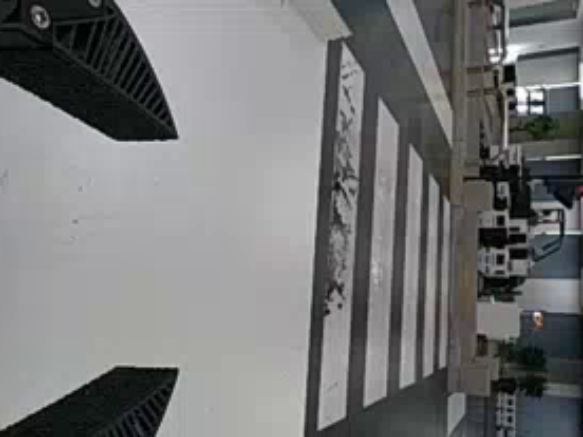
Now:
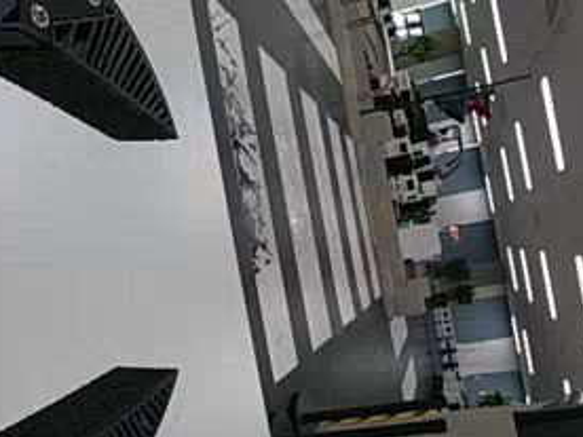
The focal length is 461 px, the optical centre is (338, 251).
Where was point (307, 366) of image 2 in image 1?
[353, 421]
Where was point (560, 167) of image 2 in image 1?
out of view
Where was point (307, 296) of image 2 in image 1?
[370, 349]
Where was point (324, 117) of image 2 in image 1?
[427, 175]
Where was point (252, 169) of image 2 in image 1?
[346, 213]
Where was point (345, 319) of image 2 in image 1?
[403, 382]
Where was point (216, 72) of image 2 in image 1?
[334, 116]
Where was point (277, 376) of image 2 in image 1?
[321, 425]
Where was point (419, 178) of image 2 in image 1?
[510, 254]
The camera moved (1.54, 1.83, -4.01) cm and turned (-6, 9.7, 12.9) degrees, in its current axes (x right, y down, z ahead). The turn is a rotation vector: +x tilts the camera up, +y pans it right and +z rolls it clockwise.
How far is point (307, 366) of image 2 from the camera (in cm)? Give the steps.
Same point in image 1: (353, 421)
Lens distortion: small
Without the rotation = (353, 421) rotated by (6, -9.7, -12.9) degrees = (307, 370)
Shift in y = 370 - 366 = 4 px, too small to triangulate
Depth ~ 309.8 cm
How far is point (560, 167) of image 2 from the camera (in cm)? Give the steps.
Same point in image 1: out of view, so can't triangulate
Depth ~ 613.0 cm
